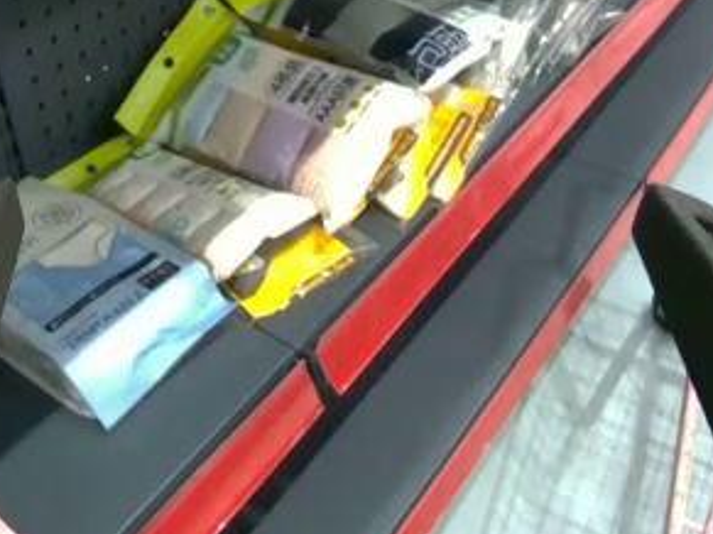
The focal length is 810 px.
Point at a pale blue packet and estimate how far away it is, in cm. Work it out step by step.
Position in the image: (113, 304)
Endpoints: (42, 385), (137, 227)
Span in pixels = sqrt((137 - 42)^2 + (385 - 227)^2) = 184 px
Actual span: about 12.7 cm
Depth = focal length * actual span / span in pixels = 810 * 12.7 / 184 = 55.9 cm
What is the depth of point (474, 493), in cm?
101.8
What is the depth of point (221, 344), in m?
0.55
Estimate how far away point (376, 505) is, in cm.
87.3
